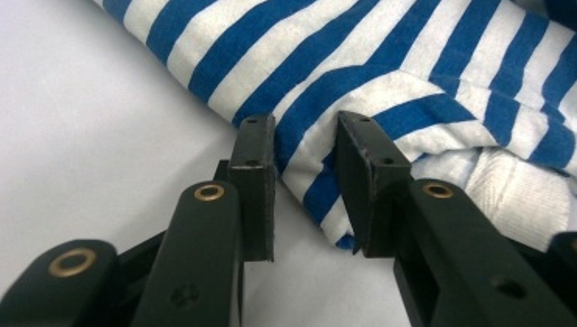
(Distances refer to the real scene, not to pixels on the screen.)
Q1. Measure how far the point at 104,154 and the point at 207,156 are from each other.
A1. 3 centimetres.

Q2. Checking: how far is the point at 207,156 from my camera right now?
A2. 11 centimetres.

Q3. What distance is the point at 173,35 from the camera at?
A3. 9 centimetres.

Q4. Camera-to-point at 562,77 range?
A4. 11 centimetres.

Q5. Distance of the point at 69,100 from the lens?
A5. 11 centimetres.

Q6. What's the z-distance of the point at 241,136 from the camera?
A6. 8 centimetres.

